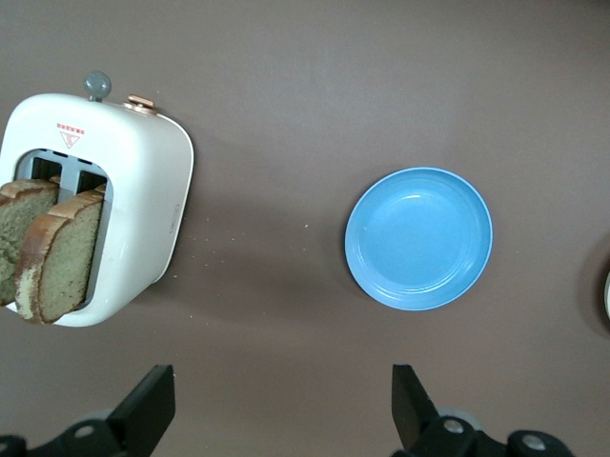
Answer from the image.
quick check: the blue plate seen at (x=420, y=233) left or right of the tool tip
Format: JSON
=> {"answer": "right"}
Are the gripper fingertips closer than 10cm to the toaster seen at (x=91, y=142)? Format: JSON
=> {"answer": false}
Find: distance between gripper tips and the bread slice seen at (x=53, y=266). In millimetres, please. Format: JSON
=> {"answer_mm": 237}
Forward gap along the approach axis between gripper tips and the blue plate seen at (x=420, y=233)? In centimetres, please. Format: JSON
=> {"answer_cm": 35.4}
